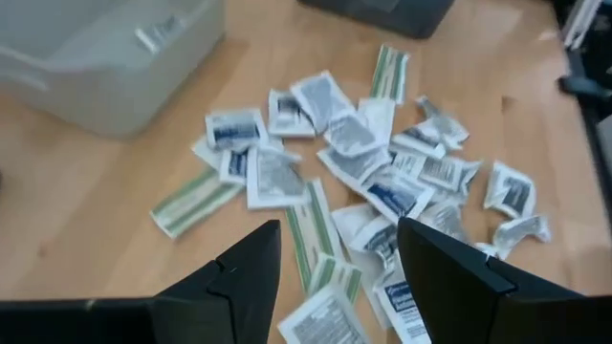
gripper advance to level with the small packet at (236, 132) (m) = 0.161
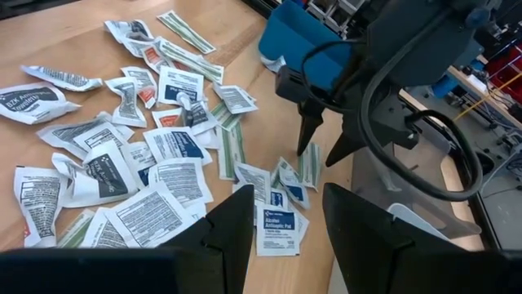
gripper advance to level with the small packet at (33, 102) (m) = 0.120
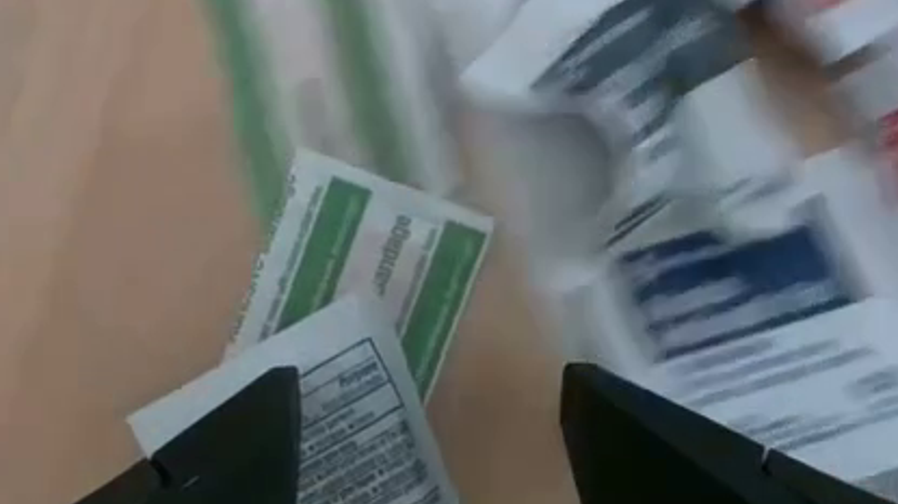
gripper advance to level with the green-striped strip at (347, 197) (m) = 0.013
